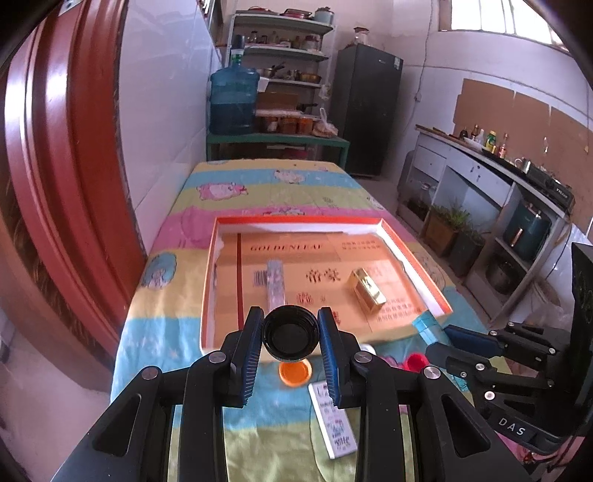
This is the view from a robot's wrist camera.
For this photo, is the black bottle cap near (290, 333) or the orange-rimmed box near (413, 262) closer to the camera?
the black bottle cap
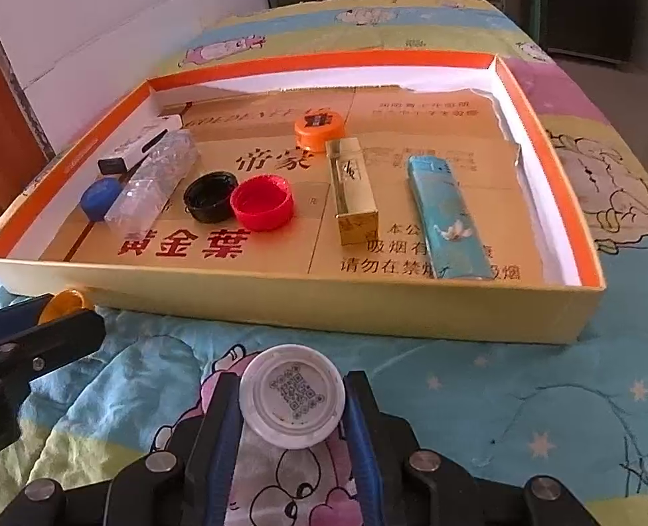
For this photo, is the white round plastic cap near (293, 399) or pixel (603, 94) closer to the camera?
the white round plastic cap near (293, 399)
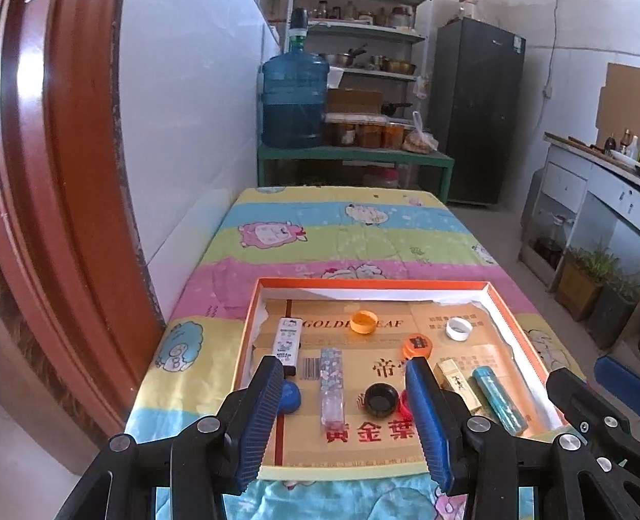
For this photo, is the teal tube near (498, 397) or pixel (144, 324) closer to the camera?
the teal tube near (498, 397)
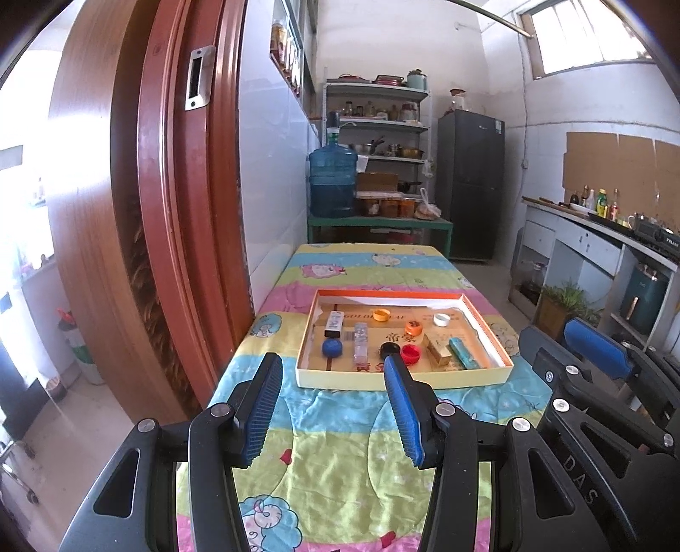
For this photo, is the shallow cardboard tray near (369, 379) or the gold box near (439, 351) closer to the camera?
the shallow cardboard tray
